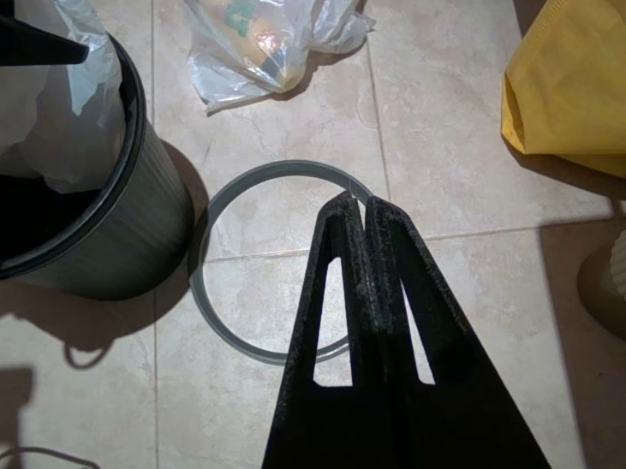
<question>Find the depth of the bin located at (115, 217). Measure in centimetres. A rough figure will do. Leave out the unit.</question>
<answer>48</answer>
<question>Depth reading at the point at (454, 10), in centimetres? A rough figure will do. Leave out the unit.</question>
<answer>76</answer>
<question>which one closer to camera, the point at (588, 159) or the point at (154, 115)?</question>
<answer>point at (588, 159)</answer>
<question>Give an estimate of the distance between the full trash bag located at (270, 12) and the bin located at (115, 217). Measure in centimetres. A rough figure will do. Leave out the unit.</question>
<answer>36</answer>
<question>I want to know how far the full trash bag located at (270, 12) is from the camera. Measure in centimetres. A rough figure will do. Leave out the unit.</question>
<answer>70</answer>
<question>Tell me how far into the scene the point at (446, 190) sits, measured from the camera. Measure in centimetres. A rough figure will do. Leave out the unit.</question>
<answer>69</answer>
<question>Depth of the point at (393, 161) from the viewer, in centimetres? A rough figure will do. Leave out the unit.</question>
<answer>71</answer>
<question>Which is farther out, the point at (271, 100) or the point at (174, 239)?</question>
<answer>point at (271, 100)</answer>
